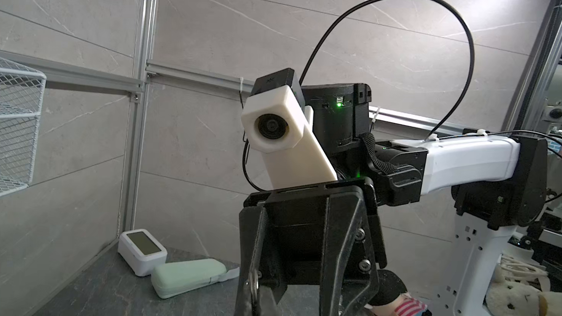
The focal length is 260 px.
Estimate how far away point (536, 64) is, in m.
0.649
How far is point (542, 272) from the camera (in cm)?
82.6
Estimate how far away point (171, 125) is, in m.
0.747
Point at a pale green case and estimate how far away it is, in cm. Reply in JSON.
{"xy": [179, 278], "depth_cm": 58.4}
